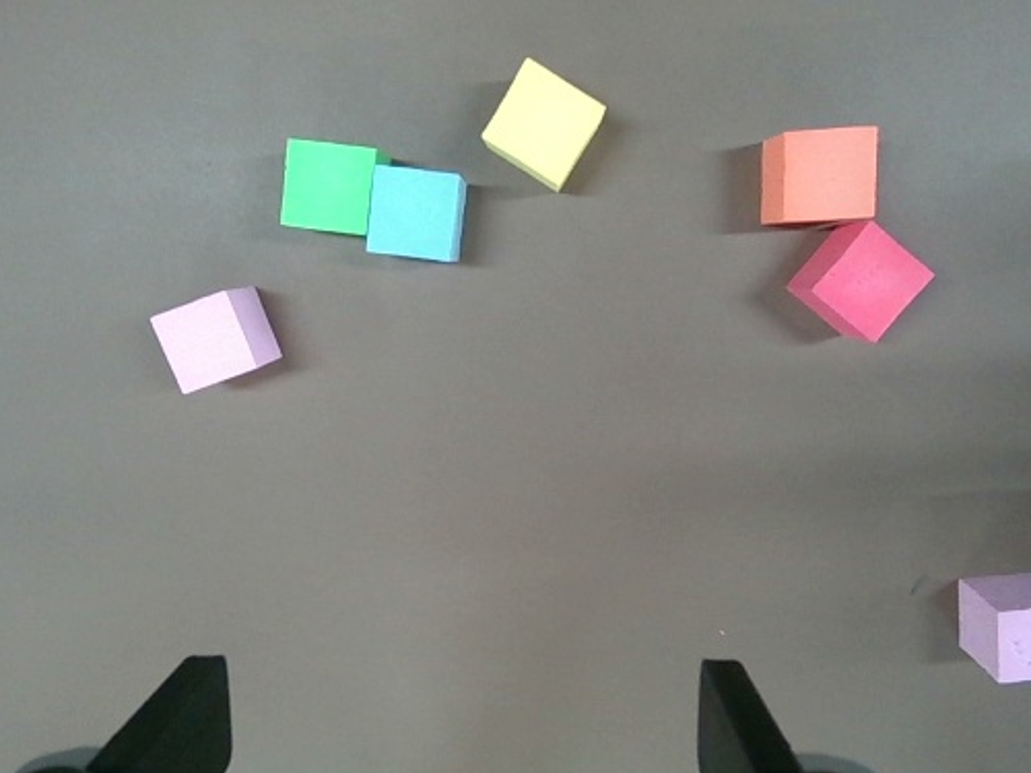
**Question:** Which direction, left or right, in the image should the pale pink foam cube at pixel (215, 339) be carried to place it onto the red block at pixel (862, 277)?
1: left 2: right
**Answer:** 2

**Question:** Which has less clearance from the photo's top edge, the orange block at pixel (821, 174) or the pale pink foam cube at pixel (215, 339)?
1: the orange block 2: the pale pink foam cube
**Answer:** 1

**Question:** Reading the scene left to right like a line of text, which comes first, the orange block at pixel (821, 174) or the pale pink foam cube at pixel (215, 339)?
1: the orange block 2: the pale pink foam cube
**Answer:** 2

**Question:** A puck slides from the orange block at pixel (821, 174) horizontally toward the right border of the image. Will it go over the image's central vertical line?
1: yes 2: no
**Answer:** 2

